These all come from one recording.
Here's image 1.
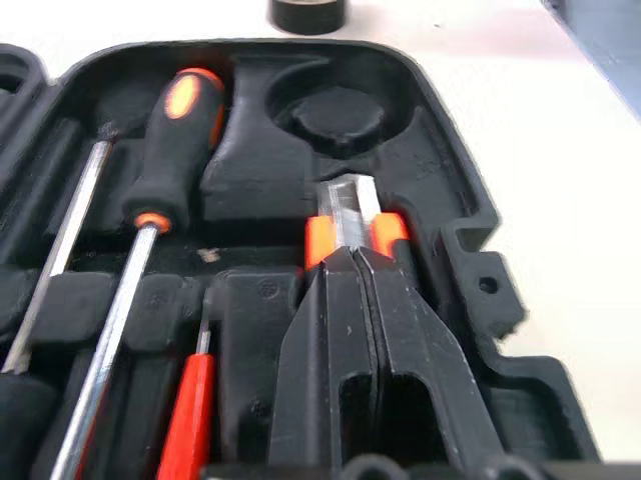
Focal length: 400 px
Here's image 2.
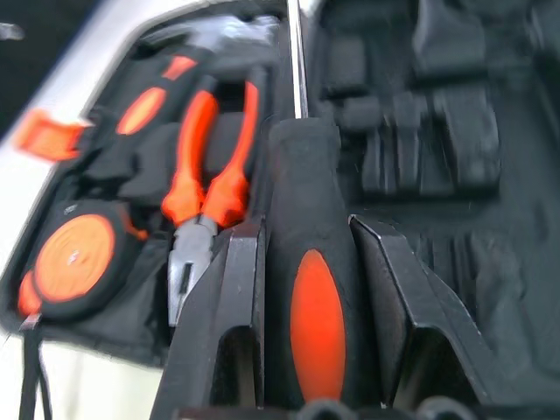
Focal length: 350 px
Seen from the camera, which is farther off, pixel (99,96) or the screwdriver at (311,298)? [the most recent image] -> pixel (99,96)
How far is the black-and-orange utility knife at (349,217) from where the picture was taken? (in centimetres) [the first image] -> 11.9 cm
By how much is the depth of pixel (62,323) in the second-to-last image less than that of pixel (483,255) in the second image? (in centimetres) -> 3.2 cm
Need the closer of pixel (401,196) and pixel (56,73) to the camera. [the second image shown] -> pixel (401,196)
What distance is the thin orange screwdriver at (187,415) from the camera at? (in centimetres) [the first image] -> 8.0 cm
